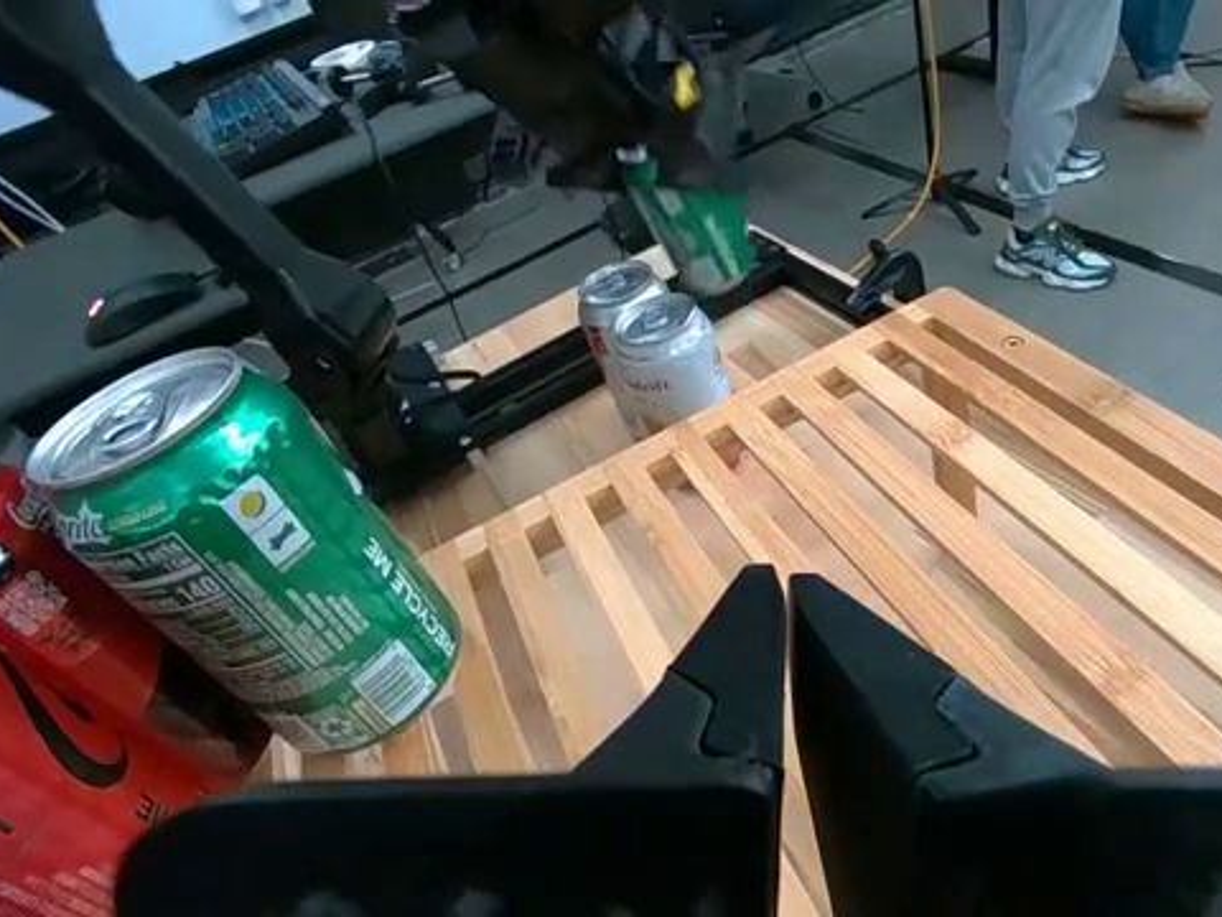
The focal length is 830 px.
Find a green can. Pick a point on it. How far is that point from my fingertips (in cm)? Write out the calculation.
Where the fingertips would meet: at (803, 598), depth ≈ 10.9 cm
Green can: at (212, 510), depth ≈ 19.9 cm
Ahead = object depth - fingertip depth = 19.9 - 10.9 = 9.0 cm
Right of the fingertips ≈ -13.5 cm
Down from the fingertips ≈ -0.6 cm
Straight-line distance = √(ahead² + right² + down²) = √(9.0² + (-13.5)² + (-0.6)²) = 16.2 cm
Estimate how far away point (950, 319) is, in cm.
36.8
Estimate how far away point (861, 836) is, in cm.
7.0
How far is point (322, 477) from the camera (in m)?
0.225
